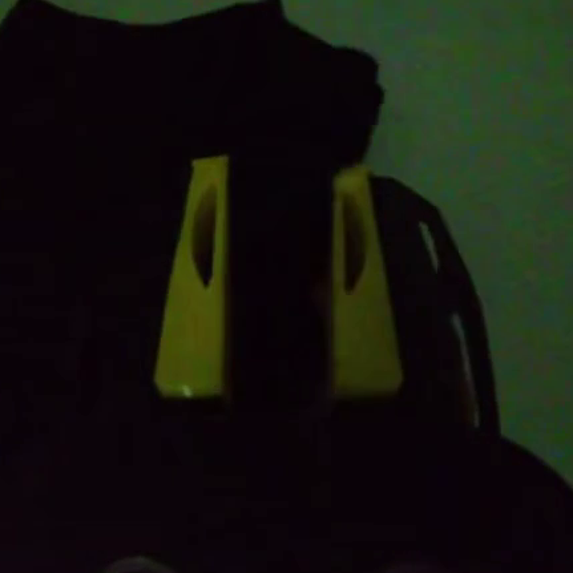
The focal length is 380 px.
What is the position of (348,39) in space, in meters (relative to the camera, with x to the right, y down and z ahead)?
(0.042, -0.158, 0.206)

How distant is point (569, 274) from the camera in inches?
7.87

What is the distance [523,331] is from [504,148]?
114mm

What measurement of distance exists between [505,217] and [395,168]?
0.248ft

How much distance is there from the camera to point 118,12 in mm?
220

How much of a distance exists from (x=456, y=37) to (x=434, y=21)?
0.020 m

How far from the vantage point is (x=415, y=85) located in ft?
0.670

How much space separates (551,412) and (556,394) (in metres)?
0.012

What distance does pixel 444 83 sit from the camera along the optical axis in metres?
0.203

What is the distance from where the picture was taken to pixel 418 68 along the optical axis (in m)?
0.204

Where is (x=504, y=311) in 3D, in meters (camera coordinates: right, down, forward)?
(0.128, 0.021, 0.204)

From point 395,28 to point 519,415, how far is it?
264mm

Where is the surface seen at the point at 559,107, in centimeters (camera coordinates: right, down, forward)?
(19.0, -11.1, 19.7)

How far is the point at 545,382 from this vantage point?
204mm

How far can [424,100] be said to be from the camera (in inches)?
8.03

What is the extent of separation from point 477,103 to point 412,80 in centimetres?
4.6

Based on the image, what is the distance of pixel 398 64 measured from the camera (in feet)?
0.671

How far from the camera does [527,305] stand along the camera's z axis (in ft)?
0.667
